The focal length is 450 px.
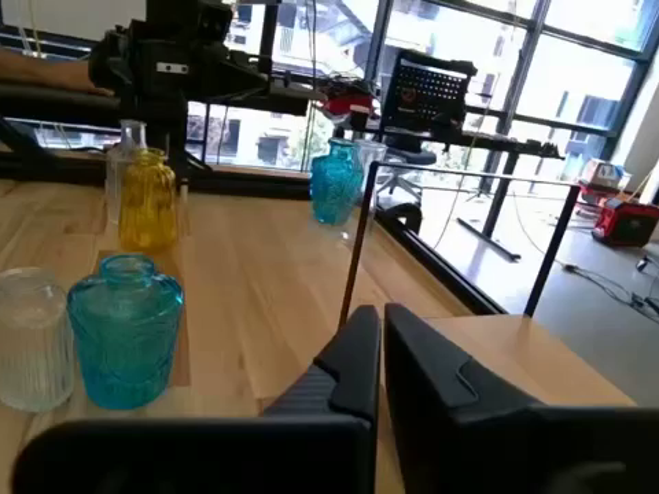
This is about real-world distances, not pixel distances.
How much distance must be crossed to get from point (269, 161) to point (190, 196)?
2.912m

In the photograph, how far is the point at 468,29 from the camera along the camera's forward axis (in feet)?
12.727

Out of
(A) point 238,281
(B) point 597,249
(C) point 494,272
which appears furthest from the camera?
(B) point 597,249

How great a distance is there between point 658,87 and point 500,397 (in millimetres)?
5499

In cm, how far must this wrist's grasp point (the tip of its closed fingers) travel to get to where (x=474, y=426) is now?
5.6

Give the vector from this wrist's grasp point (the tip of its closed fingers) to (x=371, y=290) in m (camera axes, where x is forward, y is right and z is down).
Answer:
(0.419, 0.037, 0.033)

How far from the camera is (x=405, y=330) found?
0.288 feet

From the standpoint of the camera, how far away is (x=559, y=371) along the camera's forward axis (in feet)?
1.182

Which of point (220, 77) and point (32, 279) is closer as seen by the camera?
point (32, 279)

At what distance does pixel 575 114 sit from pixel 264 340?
507.0 cm

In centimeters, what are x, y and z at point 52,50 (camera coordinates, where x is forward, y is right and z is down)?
(253.0, -156.5, -111.4)

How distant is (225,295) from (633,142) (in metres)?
5.241

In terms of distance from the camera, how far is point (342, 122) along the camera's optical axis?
2546 mm

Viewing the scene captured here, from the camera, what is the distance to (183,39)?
56.0 cm

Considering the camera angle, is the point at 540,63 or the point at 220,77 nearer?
the point at 220,77

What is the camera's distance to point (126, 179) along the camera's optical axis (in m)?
0.491

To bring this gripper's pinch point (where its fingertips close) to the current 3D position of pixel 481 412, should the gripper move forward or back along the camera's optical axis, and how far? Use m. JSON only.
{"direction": "back", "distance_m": 0.052}

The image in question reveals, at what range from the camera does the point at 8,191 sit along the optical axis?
594 mm

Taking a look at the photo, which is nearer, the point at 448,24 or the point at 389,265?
the point at 389,265

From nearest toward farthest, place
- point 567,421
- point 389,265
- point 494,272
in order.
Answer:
point 567,421 → point 389,265 → point 494,272

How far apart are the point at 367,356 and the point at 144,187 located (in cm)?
47.0

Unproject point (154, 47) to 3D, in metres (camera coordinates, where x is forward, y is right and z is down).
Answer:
(0.538, -0.211, -0.240)

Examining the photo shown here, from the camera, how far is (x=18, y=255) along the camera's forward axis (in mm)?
454

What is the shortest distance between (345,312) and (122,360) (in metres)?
0.165

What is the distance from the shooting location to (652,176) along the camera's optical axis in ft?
14.176

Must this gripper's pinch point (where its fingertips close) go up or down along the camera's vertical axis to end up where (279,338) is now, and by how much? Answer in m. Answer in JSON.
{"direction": "down", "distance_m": 0.065}

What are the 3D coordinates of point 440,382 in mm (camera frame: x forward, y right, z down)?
(66, 16, 20)
